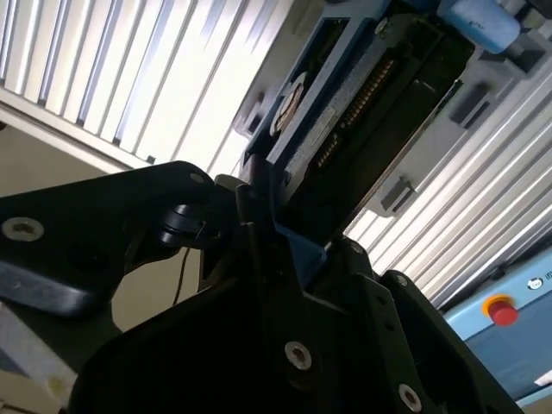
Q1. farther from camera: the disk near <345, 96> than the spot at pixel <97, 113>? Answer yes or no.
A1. No.

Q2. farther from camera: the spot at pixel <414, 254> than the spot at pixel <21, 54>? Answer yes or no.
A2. Yes.

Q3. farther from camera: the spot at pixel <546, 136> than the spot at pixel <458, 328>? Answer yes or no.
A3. No.

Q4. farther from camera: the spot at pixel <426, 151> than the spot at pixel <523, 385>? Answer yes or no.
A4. No.

